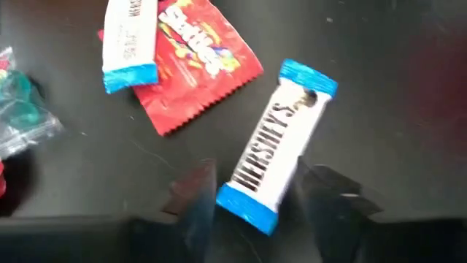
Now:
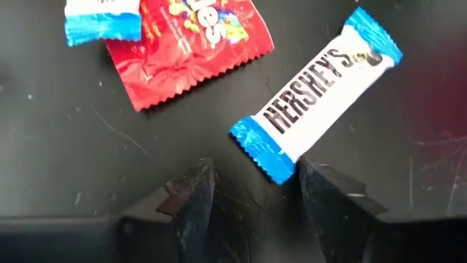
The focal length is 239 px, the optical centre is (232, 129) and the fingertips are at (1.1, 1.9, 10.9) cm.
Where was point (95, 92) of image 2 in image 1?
[129, 125]
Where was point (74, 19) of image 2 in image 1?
[110, 74]
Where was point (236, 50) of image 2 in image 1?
[232, 77]
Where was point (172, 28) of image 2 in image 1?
[180, 67]
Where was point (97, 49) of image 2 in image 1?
[127, 92]
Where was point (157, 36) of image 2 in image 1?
[170, 76]
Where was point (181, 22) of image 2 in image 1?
[186, 62]
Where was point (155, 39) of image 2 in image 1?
[169, 79]
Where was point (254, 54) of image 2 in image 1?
[247, 78]
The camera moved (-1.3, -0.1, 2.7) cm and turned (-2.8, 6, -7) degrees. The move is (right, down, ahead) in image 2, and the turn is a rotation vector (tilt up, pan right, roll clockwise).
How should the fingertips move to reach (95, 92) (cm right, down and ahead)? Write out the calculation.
Match in image 1: (129, 125)
Lens distortion: small
With the camera's turn undone = (129, 125) rotated by (2.8, -6, 7) degrees = (100, 98)
Shift in y = 98 − 92 = 6 px, too small to triangulate
Depth by eye ≈ 11.1 cm
Right of the camera = (x − centre x) × depth ÷ focal length = (95 − 232) × 11.1 ÷ 239 = -6.4 cm
Down from the camera = (y − centre y) × depth ÷ focal length = (92 − 129) × 11.1 ÷ 239 = -1.7 cm
From the fingertips = (right, down, depth) − fingertips = (-6.4, -1.7, 11.1) − (1.1, 1.9, 10.9) = (-7.5, -3.6, 0.2) cm
Is that point where the fingertips would close? no
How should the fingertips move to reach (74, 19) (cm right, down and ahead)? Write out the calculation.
Match in image 1: (110, 74)
Lens distortion: small
With the camera's turn undone = (110, 74) rotated by (2.8, -6, 7) degrees = (84, 41)
Shift in y = 41 − 19 = 22 px
Pixels from centre = 41 − 129 = -88 px
Depth = (focal length × move down − pixels from centre × move ahead) ÷ shift = (239 × (-0.1) − (-88) × 2.7) ÷ 22 = (-23.9 − (-237.6)) ÷ 22 = 213.7 ÷ 22 = 9.7 cm
Right of the camera = (x − centre x) × depth ÷ focal length = (74 − 232) × 9.7 ÷ 239 = -6.4 cm
Down from the camera = (y − centre y) × depth ÷ focal length = (19 − 129) × 9.7 ÷ 239 = -4.5 cm
From the fingertips = (right, down, depth) − fingertips = (-6.4, -4.5, 9.7) − (1.1, 1.9, 10.9) = (-7.5, -6.4, -1.2) cm
Is that point where the fingertips would close? no
